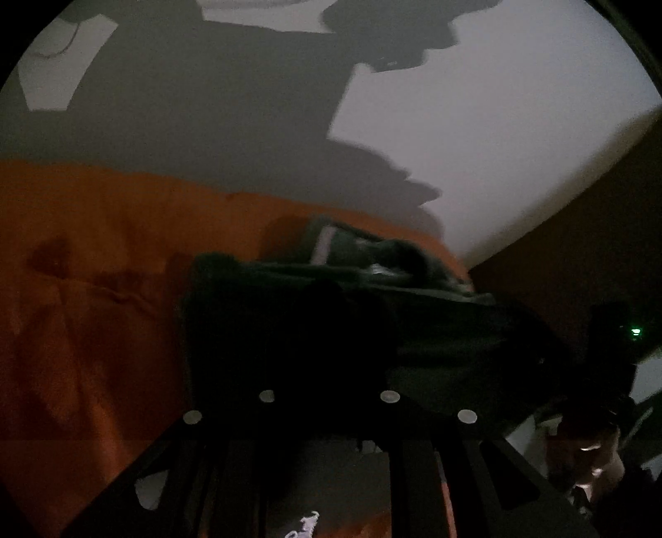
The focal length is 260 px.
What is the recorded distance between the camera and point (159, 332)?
21.1 centimetres

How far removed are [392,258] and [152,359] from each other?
1.251ft

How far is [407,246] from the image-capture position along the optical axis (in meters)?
0.443

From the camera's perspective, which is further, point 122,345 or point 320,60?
point 320,60

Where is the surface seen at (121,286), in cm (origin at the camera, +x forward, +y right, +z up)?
(20.2, -21.6, -0.8)

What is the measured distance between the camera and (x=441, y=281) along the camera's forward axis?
0.423 meters

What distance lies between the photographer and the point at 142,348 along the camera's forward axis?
19.3 centimetres

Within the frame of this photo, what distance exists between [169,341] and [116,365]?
0.064 metres

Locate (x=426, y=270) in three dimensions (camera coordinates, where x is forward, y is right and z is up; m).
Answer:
(0.413, 0.167, 0.015)

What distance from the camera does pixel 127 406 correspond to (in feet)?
0.524

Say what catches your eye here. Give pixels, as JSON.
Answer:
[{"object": "garment", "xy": [331, 315]}, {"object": "orange bed cover", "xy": [91, 290]}]

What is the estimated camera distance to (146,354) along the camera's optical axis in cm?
19.3

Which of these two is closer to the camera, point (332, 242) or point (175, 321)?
point (175, 321)

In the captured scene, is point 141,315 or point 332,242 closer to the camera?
point 141,315

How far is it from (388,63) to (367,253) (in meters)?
0.312

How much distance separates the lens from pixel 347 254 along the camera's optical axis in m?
0.364

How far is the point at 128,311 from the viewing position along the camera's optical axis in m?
0.198
